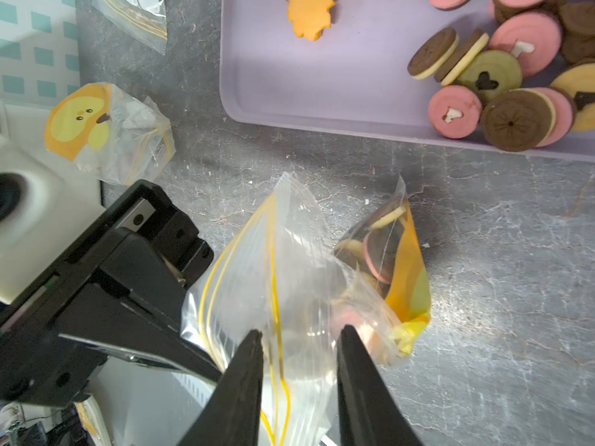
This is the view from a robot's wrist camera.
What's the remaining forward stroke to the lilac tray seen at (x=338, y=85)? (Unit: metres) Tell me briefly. Estimated 0.176 metres.
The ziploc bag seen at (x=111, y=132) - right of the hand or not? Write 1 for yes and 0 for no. 0
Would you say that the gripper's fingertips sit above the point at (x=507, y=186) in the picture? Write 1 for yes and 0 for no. 0.
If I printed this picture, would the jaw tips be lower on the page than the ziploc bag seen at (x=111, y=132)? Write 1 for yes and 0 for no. 1.
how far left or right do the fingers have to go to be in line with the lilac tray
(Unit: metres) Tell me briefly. From here, 0.033 metres to the right.
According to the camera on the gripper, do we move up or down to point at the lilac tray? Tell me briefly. Up from the camera's view.
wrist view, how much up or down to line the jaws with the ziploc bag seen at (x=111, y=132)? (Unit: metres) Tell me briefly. Looks like 0.006 metres up.
